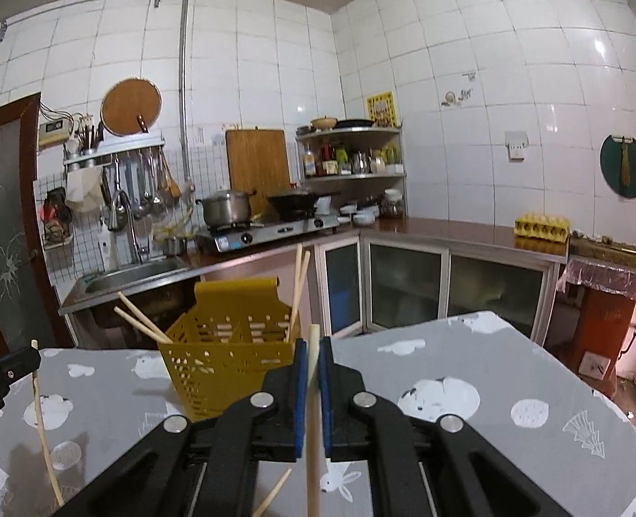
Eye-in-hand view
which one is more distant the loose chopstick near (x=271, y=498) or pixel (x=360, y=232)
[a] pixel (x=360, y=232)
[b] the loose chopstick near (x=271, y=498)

[a] pixel (x=360, y=232)

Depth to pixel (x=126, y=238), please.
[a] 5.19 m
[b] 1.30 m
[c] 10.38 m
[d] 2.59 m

[b] 1.30 m

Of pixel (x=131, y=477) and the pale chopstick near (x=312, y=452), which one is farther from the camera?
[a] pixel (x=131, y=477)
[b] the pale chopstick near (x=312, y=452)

[b] the pale chopstick near (x=312, y=452)

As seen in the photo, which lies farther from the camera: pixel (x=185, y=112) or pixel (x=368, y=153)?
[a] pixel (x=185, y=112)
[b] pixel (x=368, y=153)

[b] pixel (x=368, y=153)

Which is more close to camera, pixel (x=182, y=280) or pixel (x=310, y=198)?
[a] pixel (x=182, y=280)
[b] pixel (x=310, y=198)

[a] pixel (x=182, y=280)

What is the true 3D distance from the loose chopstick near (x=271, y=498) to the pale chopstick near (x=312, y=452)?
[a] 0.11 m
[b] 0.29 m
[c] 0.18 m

[c] 0.18 m

